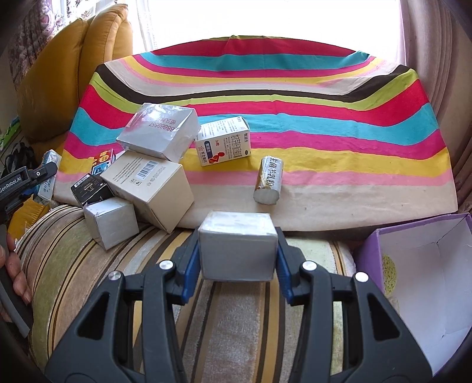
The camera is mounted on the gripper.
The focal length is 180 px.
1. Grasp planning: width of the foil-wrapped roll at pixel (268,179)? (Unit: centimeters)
2.4 cm
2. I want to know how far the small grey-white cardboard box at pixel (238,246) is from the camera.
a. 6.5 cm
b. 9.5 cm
b. 9.5 cm
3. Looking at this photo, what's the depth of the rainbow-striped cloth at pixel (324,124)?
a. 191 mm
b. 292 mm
b. 292 mm
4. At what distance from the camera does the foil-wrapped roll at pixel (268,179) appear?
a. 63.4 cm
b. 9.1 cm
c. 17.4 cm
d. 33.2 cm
c. 17.4 cm
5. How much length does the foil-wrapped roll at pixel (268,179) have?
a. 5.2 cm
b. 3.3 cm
a. 5.2 cm
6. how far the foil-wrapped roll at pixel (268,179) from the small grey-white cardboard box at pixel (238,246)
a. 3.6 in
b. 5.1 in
a. 3.6 in
